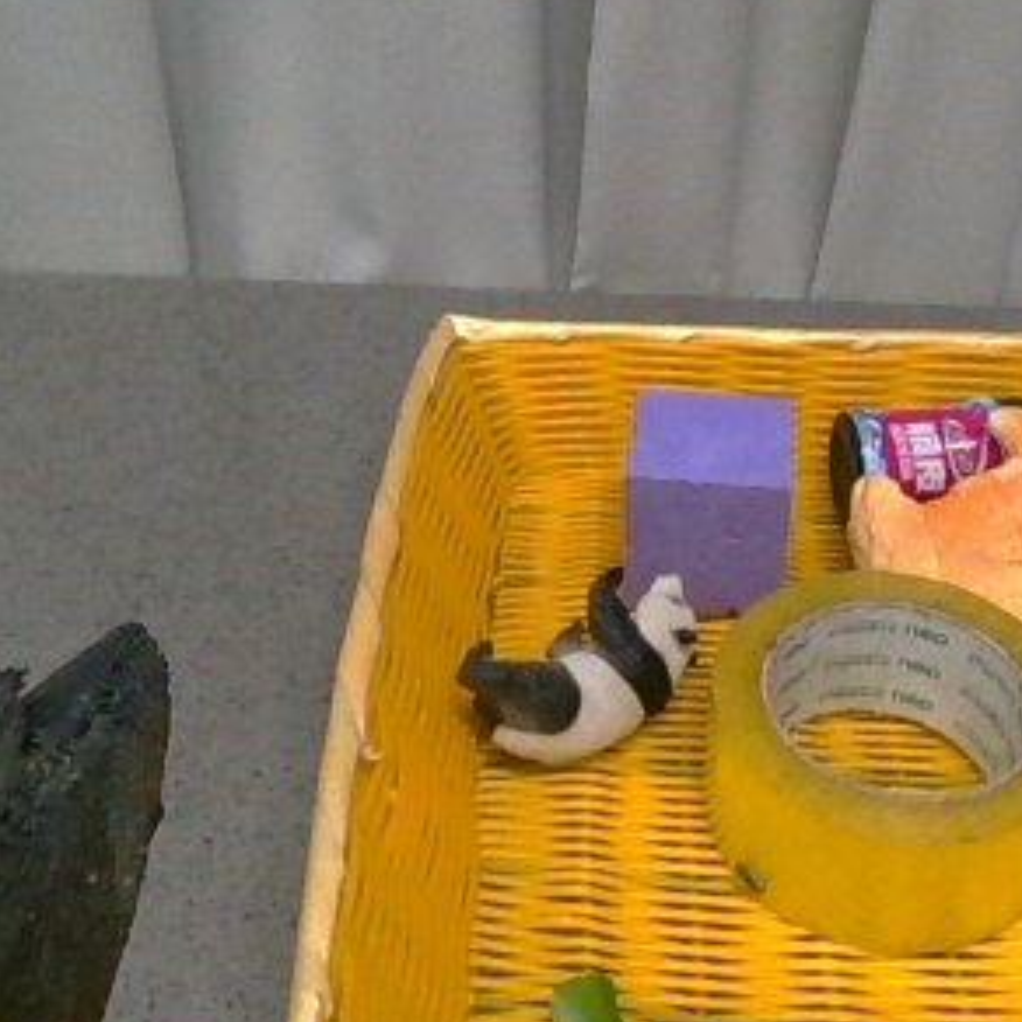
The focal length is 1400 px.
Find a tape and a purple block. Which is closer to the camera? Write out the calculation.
Tape: pixel (876, 869), depth ≈ 37.3 cm
Purple block: pixel (715, 453), depth ≈ 48.7 cm
Compare the depths: 37.3 < 48.7
Closer: tape
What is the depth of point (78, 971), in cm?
8.6
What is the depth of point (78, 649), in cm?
48.9
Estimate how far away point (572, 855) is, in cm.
41.5
